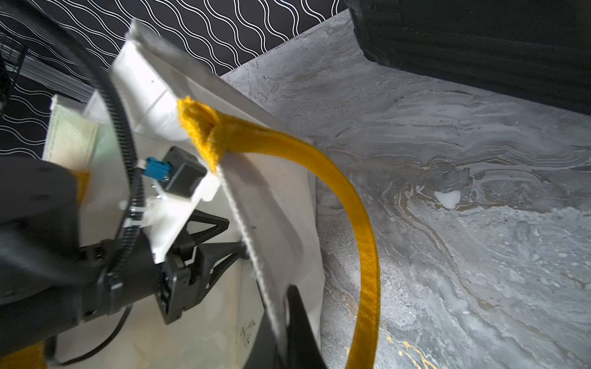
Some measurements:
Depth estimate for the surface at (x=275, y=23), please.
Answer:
42.4cm
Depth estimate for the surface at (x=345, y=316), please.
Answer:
24.1cm
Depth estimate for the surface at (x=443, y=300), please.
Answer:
19.7cm
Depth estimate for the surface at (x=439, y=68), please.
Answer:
21.2cm
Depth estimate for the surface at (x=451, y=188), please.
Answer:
21.3cm
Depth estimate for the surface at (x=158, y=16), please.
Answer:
43.0cm
